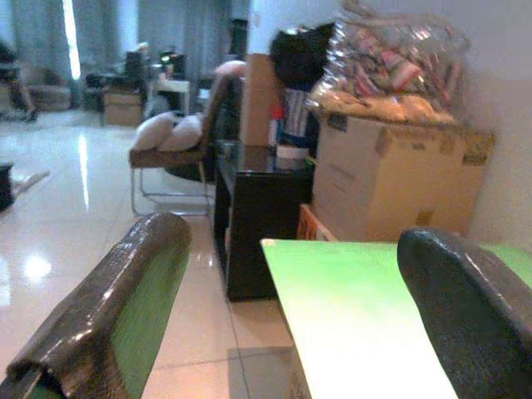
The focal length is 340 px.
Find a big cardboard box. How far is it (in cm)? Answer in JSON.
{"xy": [386, 179], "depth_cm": 76.3}
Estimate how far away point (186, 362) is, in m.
0.979
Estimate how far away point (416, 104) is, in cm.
80.7
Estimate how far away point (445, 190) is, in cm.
82.5
